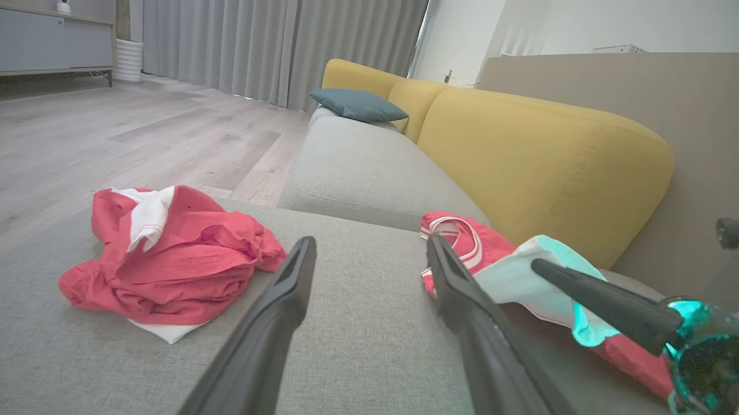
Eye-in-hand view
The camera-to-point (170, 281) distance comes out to 0.22 m.
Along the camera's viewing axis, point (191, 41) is 3.05 m out.
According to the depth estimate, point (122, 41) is 2.32 m from the camera.
